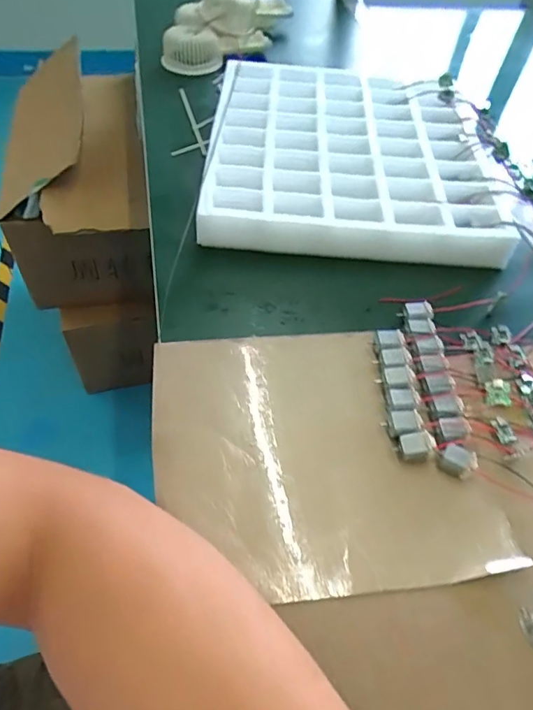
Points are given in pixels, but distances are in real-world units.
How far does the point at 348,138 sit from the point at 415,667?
0.51m

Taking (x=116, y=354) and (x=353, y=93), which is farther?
(x=116, y=354)

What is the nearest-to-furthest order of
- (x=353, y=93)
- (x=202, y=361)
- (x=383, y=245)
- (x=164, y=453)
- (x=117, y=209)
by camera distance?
(x=164, y=453) < (x=202, y=361) < (x=383, y=245) < (x=353, y=93) < (x=117, y=209)

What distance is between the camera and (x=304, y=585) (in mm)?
304

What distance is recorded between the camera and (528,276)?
0.49 meters

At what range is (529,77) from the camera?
1141 mm

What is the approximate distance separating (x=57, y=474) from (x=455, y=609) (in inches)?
9.81

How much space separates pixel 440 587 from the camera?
30.5 cm

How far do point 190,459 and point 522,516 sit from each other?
0.770 feet

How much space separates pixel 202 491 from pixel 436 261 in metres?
0.33

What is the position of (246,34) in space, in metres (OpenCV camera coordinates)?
(-0.030, -0.478, 0.724)

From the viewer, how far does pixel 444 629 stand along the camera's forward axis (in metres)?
0.29

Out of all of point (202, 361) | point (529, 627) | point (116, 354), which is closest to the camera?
point (529, 627)

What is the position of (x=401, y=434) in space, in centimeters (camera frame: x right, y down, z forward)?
(9.9, 5.9, 35.8)

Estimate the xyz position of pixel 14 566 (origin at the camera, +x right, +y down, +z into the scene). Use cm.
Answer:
(-12.1, 10.1, 23.3)

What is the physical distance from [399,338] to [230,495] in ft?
0.63

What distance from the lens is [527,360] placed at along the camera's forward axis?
41.5 centimetres

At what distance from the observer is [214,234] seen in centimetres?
46.4

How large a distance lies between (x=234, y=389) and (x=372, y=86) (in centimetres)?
47.4

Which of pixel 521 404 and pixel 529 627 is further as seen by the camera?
pixel 521 404

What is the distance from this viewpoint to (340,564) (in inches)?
12.30

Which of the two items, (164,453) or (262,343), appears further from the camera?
(262,343)

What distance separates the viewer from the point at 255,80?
1.988 ft
